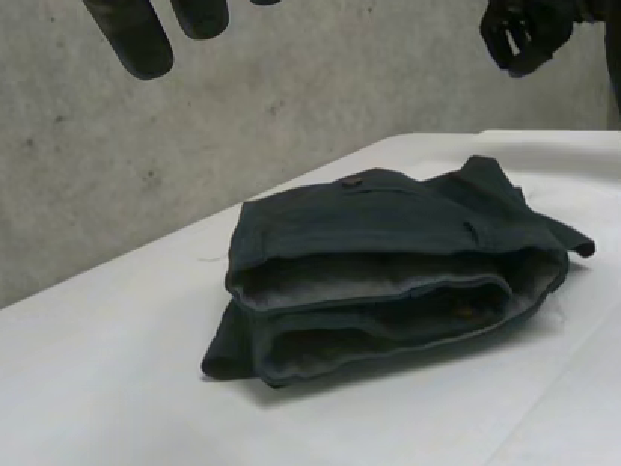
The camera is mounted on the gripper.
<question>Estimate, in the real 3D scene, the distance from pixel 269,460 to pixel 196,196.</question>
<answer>50.6 cm or so.</answer>
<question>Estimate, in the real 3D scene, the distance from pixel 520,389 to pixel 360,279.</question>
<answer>10.8 cm or so.</answer>
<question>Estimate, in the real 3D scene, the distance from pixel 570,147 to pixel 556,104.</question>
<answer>75.1 cm or so.</answer>
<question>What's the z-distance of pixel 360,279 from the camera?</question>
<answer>It's roughly 34.6 cm from the lens.</answer>
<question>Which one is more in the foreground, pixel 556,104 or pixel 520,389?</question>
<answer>Closer: pixel 520,389</answer>
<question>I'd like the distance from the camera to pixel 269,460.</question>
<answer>It's roughly 32.1 cm from the lens.</answer>
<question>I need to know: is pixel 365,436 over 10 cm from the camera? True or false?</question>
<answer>True.</answer>
